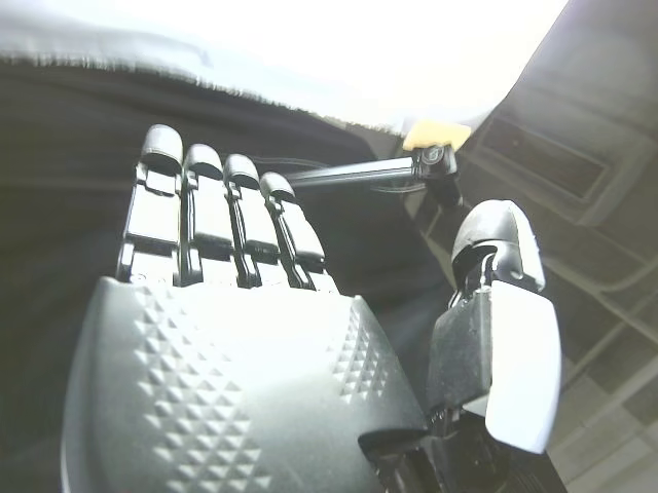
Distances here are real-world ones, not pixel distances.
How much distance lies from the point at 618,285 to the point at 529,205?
69.8 cm

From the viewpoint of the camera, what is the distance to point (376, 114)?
497 millimetres

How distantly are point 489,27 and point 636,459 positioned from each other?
8.936 ft

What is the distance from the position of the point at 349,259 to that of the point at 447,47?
0.446 meters

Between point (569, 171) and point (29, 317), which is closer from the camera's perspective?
point (29, 317)

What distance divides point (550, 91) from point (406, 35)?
1.916 metres

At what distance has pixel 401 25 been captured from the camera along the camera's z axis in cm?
42.5

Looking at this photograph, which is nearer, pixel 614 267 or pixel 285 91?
pixel 285 91

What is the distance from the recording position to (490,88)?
570 millimetres

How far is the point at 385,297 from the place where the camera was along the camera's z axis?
2.626ft

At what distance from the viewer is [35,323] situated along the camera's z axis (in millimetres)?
442

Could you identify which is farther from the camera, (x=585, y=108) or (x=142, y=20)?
(x=585, y=108)

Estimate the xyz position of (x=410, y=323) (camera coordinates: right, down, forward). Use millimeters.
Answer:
(168, 122, 809)

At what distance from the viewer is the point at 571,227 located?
6.762 feet

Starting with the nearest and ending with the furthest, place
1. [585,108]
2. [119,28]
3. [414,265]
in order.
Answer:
[119,28] → [414,265] → [585,108]

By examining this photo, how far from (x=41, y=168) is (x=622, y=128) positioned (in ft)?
7.649

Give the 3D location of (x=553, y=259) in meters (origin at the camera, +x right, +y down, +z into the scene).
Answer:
(1.391, -0.077, 2.205)

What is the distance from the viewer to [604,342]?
2.128 meters

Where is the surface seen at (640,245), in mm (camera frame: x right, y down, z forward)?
(1708, -144, 1895)

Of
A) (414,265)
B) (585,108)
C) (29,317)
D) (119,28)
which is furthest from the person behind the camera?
(585,108)

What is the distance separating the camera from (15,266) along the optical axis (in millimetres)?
456

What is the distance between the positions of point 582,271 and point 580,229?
0.904ft

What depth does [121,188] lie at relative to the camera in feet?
1.847
